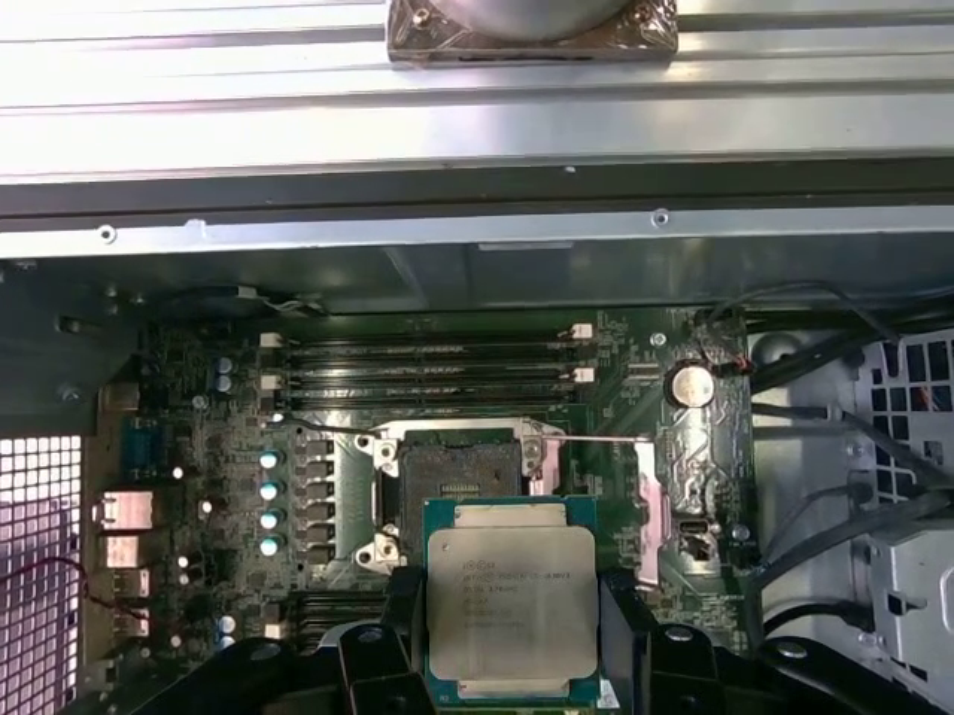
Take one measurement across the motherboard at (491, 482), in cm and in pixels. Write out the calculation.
Physical span ≈ 30.7 cm
Edge pixels: (94, 496), (752, 473)
Apparent span = sqrt((752 - 94)^2 + (496 - 473)^2) = 658 px
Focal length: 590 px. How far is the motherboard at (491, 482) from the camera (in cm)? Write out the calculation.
Distance from the camera = focal length * physical span / apparent span = 590 * 30.7 / 658 = 27.5 cm
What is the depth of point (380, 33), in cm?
32.9
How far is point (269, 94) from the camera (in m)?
0.326
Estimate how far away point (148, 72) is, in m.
0.328
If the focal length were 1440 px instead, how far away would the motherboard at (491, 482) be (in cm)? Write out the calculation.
Distance from the camera = focal length * physical span / apparent span = 1440 * 30.7 / 658 = 67.2 cm
